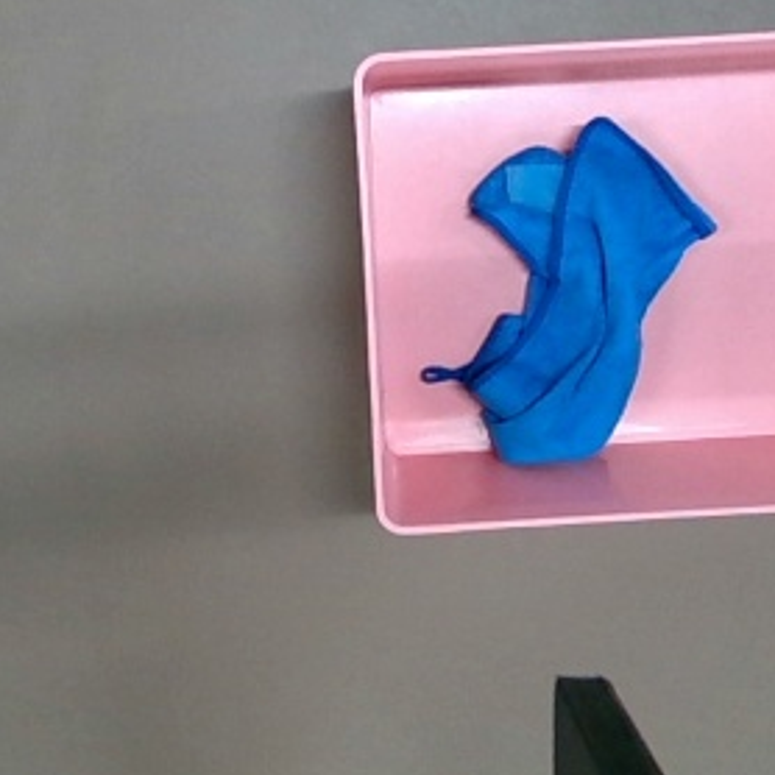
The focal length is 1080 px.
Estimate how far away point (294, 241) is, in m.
0.625
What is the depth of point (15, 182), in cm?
62.2
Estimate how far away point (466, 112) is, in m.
0.611
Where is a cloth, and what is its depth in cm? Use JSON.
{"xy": [595, 218], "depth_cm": 59.7}
